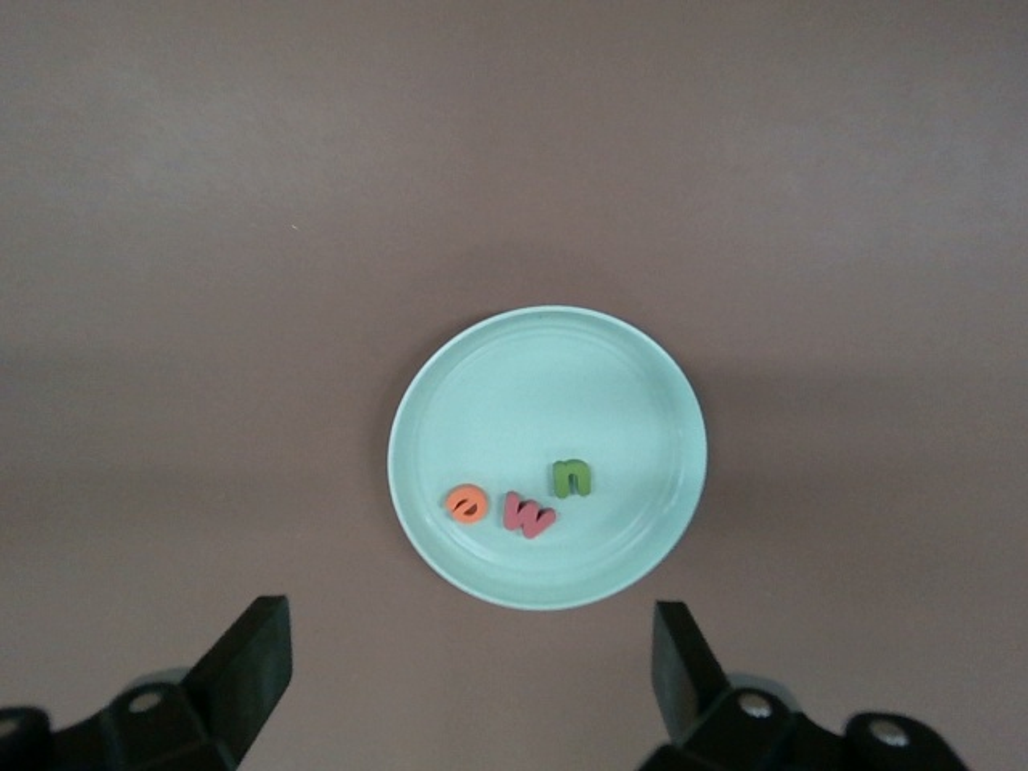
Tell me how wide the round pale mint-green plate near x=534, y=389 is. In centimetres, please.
19.6 cm
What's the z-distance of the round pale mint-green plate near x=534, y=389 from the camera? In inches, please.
15.5 in
